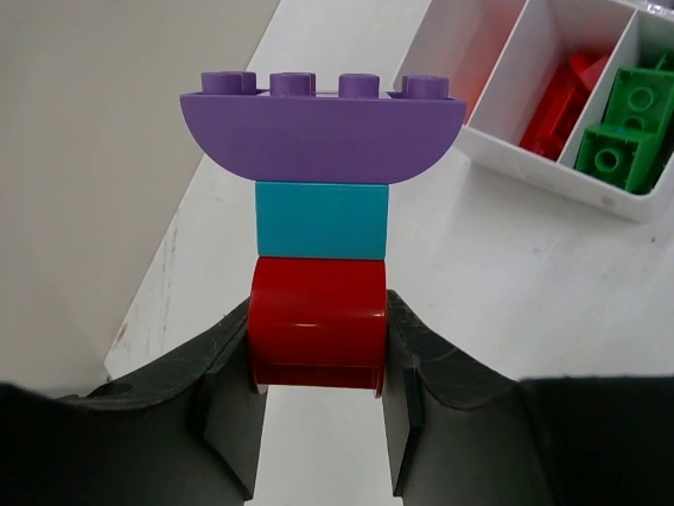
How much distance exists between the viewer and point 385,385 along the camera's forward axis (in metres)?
0.119

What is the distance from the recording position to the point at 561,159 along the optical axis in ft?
0.852

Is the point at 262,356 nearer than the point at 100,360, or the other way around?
the point at 262,356

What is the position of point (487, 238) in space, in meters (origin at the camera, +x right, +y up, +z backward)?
(0.119, 0.012, -0.366)

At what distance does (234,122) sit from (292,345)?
0.052m

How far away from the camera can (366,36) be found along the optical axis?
47.5cm

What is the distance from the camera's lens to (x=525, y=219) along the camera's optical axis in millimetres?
352

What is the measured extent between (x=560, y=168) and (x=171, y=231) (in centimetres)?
49.1

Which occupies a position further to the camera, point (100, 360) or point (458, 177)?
point (100, 360)

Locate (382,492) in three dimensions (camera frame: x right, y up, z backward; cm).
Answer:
(3.8, -19.6, -38.0)

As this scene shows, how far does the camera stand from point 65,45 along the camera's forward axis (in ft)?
1.419

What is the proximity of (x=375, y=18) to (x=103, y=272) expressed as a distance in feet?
1.436

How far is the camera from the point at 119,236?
1.871 feet

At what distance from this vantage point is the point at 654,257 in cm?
30.0

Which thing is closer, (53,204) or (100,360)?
(53,204)

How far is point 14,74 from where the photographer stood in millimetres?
417

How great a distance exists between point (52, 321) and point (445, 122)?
60.3 cm
